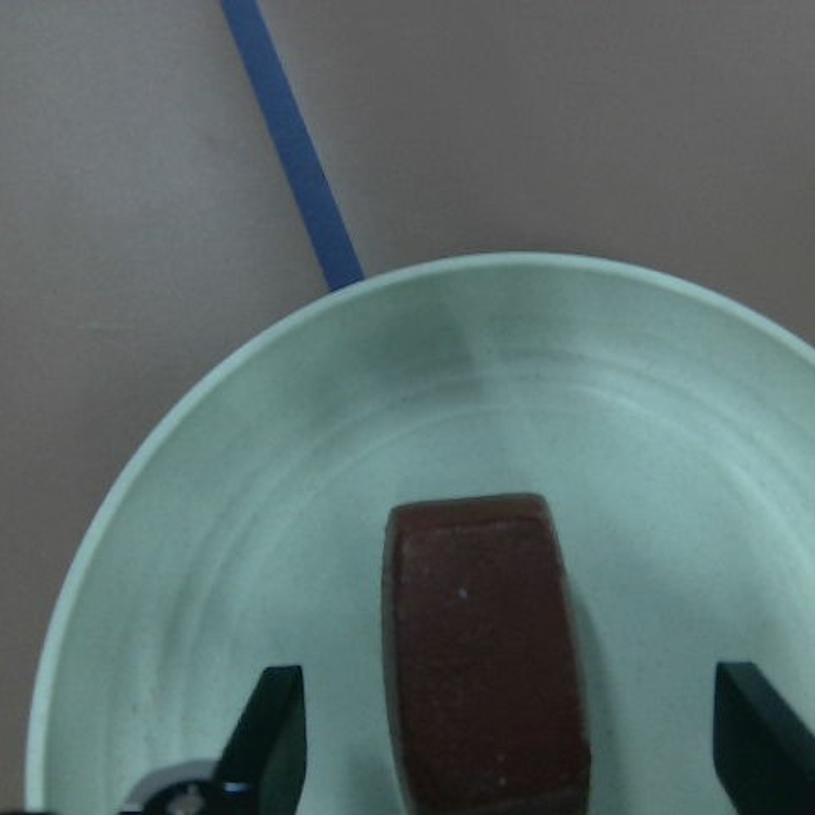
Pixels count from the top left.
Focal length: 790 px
Question: Could you estimate how far the dark reddish-brown bun is from the fingertips of the gripper?
(A) 0.014 m (B) 0.029 m
Answer: (B) 0.029 m

Question: What planar move lines the claw up with the pale green plate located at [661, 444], no forward motion?
(A) 0.040 m to the right and 0.046 m up (B) 0.040 m to the right and 0.046 m down (C) 0.040 m to the left and 0.046 m down (D) 0.040 m to the left and 0.046 m up
Answer: (A) 0.040 m to the right and 0.046 m up

